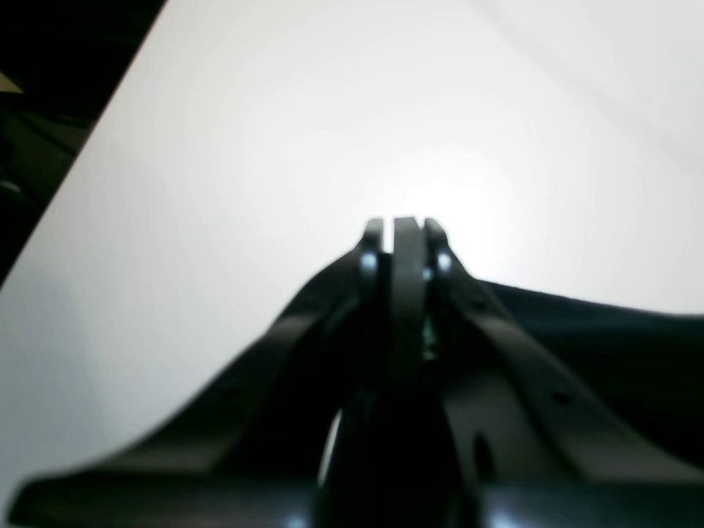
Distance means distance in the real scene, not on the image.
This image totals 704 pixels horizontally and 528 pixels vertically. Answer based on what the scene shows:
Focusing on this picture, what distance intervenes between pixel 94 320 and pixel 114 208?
83mm

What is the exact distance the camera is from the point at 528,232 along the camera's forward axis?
24.4 cm

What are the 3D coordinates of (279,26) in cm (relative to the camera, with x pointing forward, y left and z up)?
(35.2, 6.1, 20.5)

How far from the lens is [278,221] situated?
0.918ft

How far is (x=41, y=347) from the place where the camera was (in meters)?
0.276

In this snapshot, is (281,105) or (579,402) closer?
(579,402)

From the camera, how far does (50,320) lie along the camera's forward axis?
11.12 inches

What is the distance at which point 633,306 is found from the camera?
0.216 m

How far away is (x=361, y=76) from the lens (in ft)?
1.037

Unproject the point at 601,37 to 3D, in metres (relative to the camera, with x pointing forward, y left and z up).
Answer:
(0.291, -0.194, 0.177)

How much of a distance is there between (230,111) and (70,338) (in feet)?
0.638

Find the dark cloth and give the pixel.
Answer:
(650, 359)

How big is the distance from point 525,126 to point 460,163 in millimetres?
56

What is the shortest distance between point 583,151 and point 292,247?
209mm

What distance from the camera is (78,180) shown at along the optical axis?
325mm

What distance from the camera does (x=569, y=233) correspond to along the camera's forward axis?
0.239 meters
